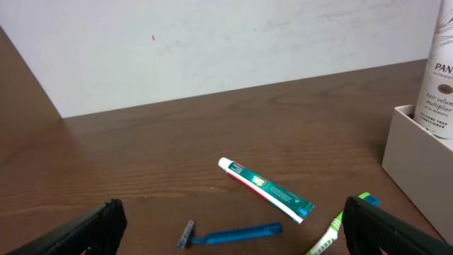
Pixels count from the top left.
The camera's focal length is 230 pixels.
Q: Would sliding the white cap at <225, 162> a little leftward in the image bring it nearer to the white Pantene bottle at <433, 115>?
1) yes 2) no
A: 2
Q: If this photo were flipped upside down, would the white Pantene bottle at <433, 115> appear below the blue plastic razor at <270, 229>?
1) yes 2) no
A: 1
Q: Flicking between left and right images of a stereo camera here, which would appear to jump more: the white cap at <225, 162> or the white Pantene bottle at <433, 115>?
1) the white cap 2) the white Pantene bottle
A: 2
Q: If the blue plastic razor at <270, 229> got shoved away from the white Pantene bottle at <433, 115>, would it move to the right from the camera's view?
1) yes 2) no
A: 2
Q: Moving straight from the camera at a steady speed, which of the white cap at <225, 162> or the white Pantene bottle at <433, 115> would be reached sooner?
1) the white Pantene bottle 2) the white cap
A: 1
